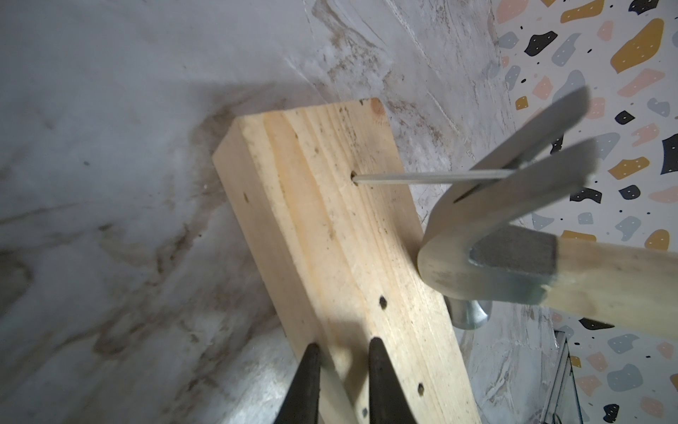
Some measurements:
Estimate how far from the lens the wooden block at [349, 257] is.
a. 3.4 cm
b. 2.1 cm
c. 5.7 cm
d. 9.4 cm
d
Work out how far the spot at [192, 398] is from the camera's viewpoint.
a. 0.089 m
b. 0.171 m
a
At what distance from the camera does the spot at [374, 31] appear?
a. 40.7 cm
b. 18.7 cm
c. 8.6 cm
b
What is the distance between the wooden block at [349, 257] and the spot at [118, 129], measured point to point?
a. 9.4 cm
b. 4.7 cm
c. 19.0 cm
a
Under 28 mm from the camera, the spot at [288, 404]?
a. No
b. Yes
a
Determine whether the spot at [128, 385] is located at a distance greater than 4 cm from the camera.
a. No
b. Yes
b
